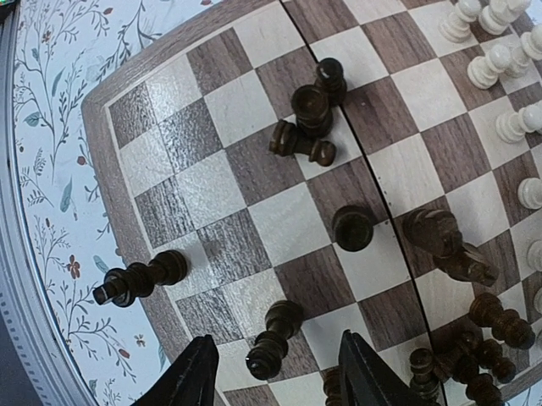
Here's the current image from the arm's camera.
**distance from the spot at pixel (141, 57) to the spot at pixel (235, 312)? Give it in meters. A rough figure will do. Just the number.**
0.15

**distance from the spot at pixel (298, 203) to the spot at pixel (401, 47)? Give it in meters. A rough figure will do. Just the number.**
0.09

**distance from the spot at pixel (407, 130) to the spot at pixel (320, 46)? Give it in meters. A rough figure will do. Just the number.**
0.06

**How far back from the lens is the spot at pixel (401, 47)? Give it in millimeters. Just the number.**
118

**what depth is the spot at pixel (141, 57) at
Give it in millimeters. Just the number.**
147

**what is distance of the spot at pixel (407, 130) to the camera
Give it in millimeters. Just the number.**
119

